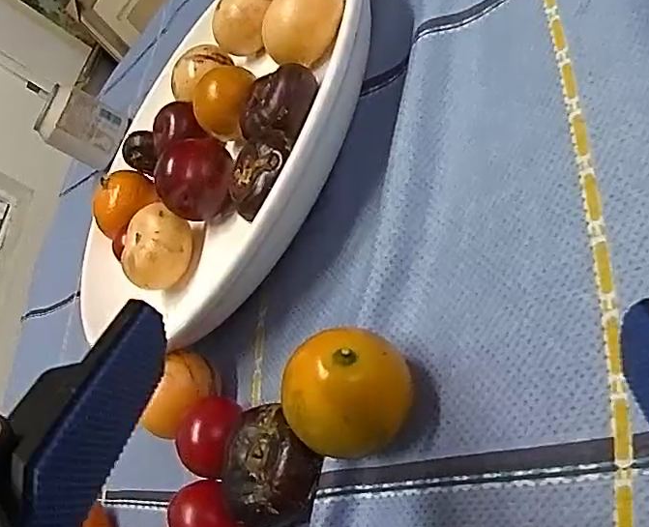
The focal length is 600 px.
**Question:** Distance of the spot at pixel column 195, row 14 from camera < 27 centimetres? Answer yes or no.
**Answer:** no

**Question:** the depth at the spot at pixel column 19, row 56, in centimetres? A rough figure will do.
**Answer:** 149 centimetres, roughly.

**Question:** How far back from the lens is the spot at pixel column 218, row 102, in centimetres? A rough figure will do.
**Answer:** Roughly 29 centimetres from the viewpoint.

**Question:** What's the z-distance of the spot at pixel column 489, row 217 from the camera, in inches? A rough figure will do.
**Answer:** Estimated at 7 inches.

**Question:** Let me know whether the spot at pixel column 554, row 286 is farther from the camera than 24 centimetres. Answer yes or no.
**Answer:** no

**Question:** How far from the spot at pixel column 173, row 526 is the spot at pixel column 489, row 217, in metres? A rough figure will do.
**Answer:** Somewhere around 0.16 metres.

